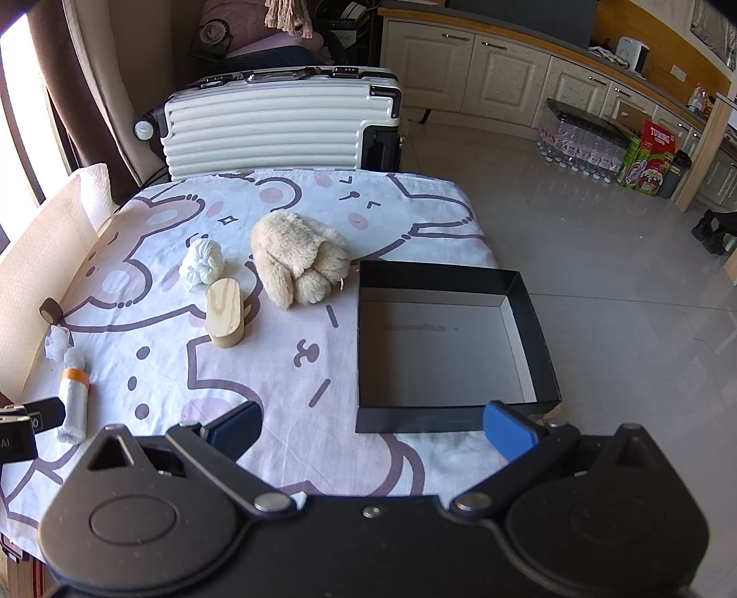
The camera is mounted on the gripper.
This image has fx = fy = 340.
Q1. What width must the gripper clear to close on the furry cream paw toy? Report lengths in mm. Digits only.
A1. 119

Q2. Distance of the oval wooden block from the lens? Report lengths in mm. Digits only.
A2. 387

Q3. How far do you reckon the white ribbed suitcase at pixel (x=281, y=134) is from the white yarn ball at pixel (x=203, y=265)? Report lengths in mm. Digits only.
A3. 326

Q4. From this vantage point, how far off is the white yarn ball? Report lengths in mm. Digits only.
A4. 418

